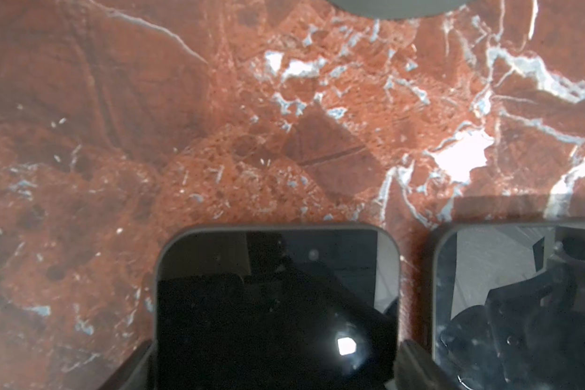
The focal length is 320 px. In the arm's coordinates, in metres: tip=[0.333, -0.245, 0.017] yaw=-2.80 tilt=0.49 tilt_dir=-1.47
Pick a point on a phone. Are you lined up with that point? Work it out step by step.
Phone: pixel (273, 385)
Spot straight below the gripper: (277, 363)
Gap right in the picture: about -0.002 m
Gap up in the picture: about -0.005 m
Picture right, in the arm's axes = (cos(yaw), sin(yaw)) = (cos(-2.80), sin(-2.80)) = (-0.942, -0.335)
Picture up, in the arm's axes = (-sin(yaw), cos(yaw)) = (0.335, -0.942)
Move = gap right * picture right + gap up * picture up = -0.002 * (-0.942, -0.335) + (-0.005) * (0.335, -0.942) = (0.000, 0.005) m
Goal = tip + move = (0.333, -0.245) + (0.000, 0.005) = (0.333, -0.240) m
Length of the move = sqrt(0.000^2 + 0.005^2) = 0.005 m
Lined up (within 0.02 m)? 0.005 < 0.02, so yes
